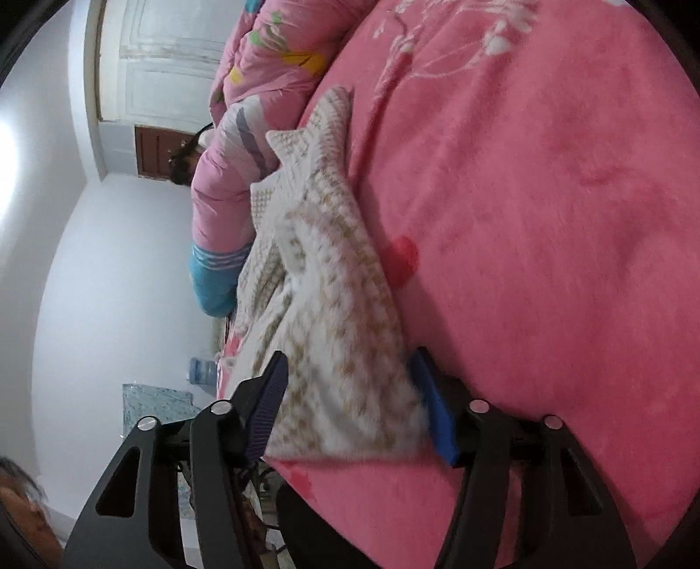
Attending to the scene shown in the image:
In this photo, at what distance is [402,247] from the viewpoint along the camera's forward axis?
137 millimetres

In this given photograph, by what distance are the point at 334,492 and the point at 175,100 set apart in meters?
2.85

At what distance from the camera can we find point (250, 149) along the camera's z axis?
0.62 metres

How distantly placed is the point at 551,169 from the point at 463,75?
8.8cm

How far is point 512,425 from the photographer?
0.203 ft

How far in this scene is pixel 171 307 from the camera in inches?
85.31

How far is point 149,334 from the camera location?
1.97 m

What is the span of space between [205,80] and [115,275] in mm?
2011

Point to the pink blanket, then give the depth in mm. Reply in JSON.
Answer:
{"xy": [547, 245], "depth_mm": 67}

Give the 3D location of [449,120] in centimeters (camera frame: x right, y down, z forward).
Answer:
(5.5, -9.0, 11.6)

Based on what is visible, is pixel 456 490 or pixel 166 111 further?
pixel 166 111

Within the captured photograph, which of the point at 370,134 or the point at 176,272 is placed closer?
the point at 370,134

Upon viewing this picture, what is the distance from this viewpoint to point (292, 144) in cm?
36.0

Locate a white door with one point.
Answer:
(161,57)

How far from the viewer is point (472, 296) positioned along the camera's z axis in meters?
0.09

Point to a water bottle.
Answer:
(201, 370)

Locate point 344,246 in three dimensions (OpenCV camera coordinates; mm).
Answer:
(-1, -23, 142)

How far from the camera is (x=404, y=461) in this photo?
104 mm

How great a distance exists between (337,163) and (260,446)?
0.20 m
